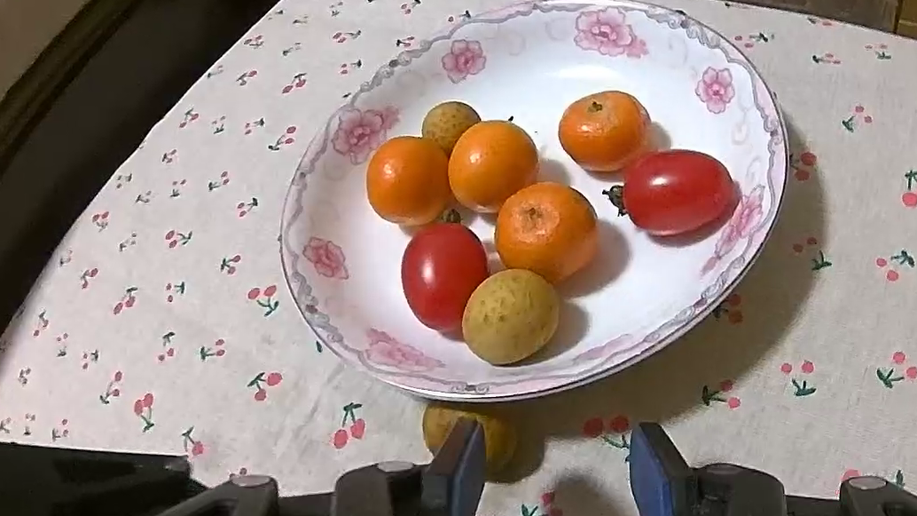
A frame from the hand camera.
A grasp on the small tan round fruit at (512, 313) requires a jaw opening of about 3.1 centimetres.
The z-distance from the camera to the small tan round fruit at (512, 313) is 19.8 centimetres.
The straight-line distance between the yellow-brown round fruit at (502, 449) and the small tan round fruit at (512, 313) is 4.1 centimetres.
